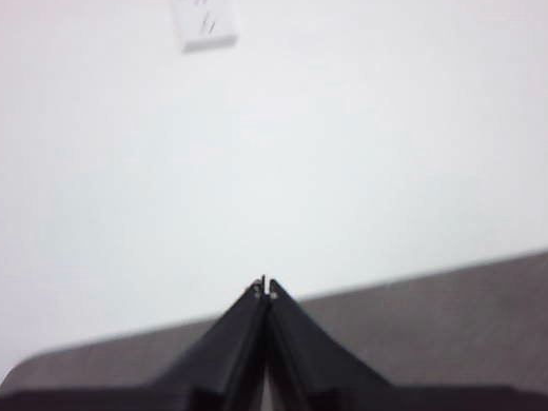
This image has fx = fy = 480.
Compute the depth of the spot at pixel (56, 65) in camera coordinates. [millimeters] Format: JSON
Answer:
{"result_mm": 686}
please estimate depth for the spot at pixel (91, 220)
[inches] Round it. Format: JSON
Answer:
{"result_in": 29}
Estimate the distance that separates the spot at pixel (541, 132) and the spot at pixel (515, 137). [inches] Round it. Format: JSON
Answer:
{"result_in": 2}
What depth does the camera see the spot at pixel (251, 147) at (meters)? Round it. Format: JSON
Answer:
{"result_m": 0.76}
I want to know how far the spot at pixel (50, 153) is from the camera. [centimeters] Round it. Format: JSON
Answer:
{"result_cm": 71}
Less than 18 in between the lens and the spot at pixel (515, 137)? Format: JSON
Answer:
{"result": false}
